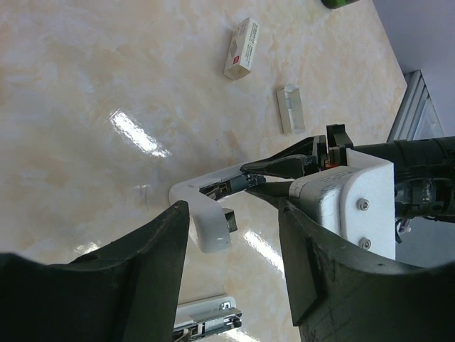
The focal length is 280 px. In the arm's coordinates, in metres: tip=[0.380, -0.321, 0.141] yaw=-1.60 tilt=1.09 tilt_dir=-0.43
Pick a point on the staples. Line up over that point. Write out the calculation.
Staples: pixel (289, 109)
Spot straight below the gripper: (216, 206)
Offset right in the image: about 0.174 m
Offset up in the image: about 0.115 m
Image right, in the arm's axes = (cos(yaw), sin(yaw)) = (cos(-1.60), sin(-1.60)) = (-0.029, -1.000)
Image up, in the arm's axes = (-sin(yaw), cos(yaw)) = (1.000, -0.029)
Move = offset right * image right + offset up * image up = 0.174 * (-0.029, -1.000) + 0.115 * (1.000, -0.029) = (0.110, -0.177) m
New position = tip + move = (0.380, -0.321) + (0.110, -0.177) = (0.490, -0.498) m
Length of the move = sqrt(0.110^2 + (-0.177)^2) = 0.208 m
Already lined up (within 0.02 m)? 0.208 >= 0.02, so no
